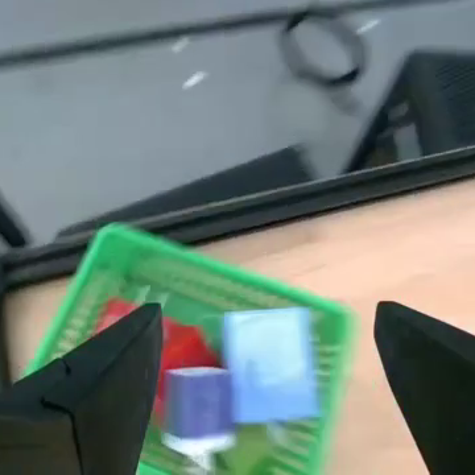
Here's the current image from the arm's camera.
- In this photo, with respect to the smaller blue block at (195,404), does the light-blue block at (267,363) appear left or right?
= right
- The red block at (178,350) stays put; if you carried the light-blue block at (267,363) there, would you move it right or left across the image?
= left
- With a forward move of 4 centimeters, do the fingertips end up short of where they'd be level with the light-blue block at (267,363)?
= yes
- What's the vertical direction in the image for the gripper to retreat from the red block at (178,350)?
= up
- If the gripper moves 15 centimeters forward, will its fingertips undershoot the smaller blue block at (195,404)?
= no
